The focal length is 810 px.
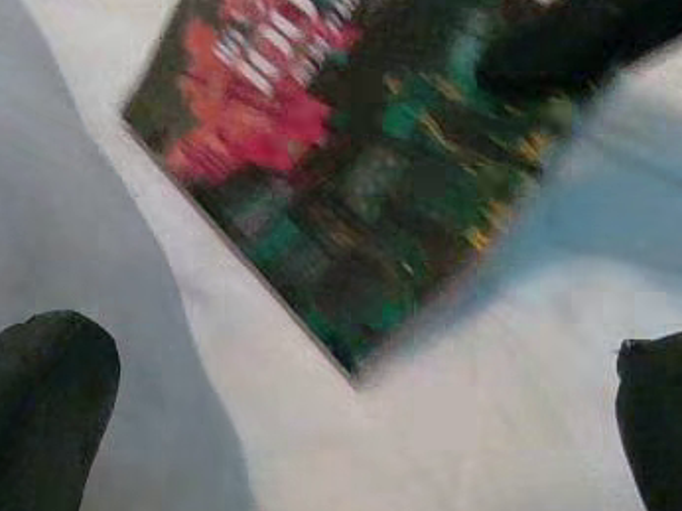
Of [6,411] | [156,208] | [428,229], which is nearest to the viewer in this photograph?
[6,411]

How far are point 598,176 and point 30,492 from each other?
31.1cm

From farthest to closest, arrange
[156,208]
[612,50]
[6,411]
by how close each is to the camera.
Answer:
[156,208], [612,50], [6,411]

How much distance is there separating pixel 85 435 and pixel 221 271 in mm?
244

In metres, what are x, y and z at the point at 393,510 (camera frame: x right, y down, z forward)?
(0.017, 0.084, 0.265)

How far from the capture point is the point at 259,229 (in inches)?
13.38

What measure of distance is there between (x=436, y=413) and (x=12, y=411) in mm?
225

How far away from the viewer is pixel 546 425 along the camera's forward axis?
283 mm

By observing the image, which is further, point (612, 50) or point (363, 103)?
point (363, 103)

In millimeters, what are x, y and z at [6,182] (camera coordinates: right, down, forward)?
(-99, -22, 234)

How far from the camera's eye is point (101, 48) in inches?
18.04

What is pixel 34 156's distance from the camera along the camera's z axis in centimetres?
25.1

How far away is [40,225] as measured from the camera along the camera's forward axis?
23.5cm

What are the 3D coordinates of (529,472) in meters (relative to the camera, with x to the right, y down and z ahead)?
(0.064, 0.074, 0.275)

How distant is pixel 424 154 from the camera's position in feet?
0.975

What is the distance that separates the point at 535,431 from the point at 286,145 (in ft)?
0.492

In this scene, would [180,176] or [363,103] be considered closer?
[363,103]

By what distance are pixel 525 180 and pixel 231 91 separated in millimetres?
147

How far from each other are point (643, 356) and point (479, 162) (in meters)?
0.192

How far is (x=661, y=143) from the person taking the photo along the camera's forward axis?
1.170 ft

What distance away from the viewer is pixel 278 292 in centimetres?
32.8

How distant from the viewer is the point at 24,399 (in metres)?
0.075

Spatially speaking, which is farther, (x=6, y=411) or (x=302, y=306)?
(x=302, y=306)
